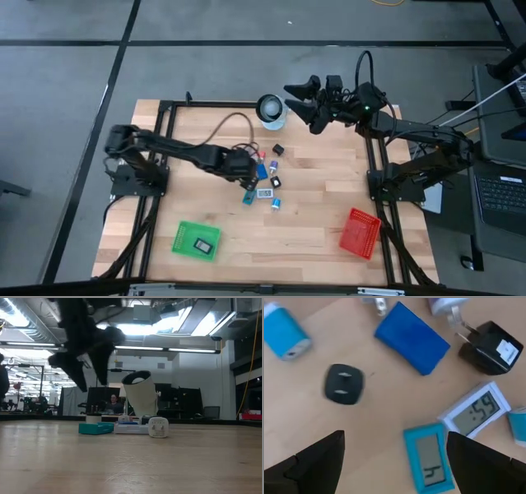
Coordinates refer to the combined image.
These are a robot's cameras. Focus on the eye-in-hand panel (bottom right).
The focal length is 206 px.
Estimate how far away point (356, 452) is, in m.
0.19
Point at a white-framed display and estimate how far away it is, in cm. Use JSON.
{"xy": [475, 410], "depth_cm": 19.8}
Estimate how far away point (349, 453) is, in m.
0.19
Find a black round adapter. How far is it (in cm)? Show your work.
Location: (342, 384)
Opposite edges: (324, 378), (362, 390)
Size in pixels = sqrt((362 - 324)**2 + (390 - 378)**2) = 40 px
Real size ~ 3.0 cm
Depth = focal length * real size / size in pixels = 206 * 3.0 / 40 = 15.4 cm
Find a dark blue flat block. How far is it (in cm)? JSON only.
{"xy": [411, 329], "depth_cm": 18.2}
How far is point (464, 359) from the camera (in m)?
0.20
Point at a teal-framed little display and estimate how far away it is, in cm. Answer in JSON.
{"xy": [428, 460], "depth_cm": 19.4}
